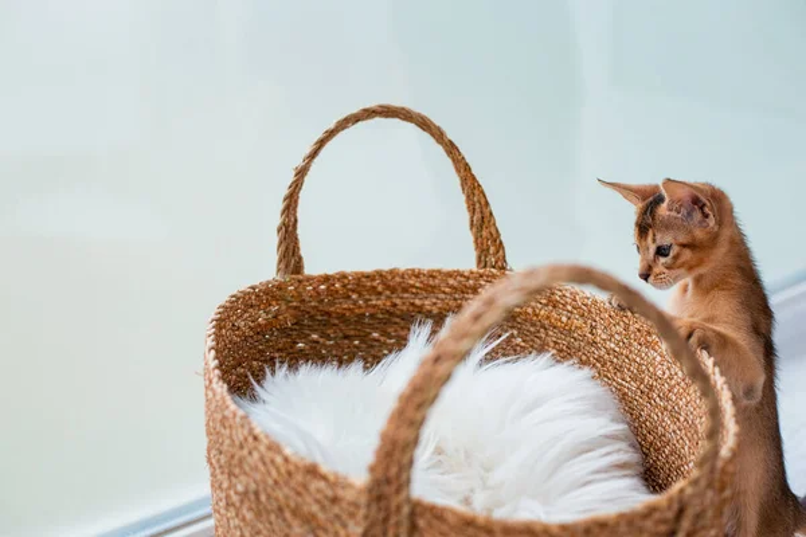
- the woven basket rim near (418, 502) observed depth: 0.73 m.
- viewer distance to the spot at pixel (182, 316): 1.24 m.
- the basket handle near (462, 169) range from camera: 1.05 m.
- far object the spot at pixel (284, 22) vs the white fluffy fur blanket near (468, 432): The spot at pixel (284, 22).
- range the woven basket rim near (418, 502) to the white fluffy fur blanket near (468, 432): 0.21 m.
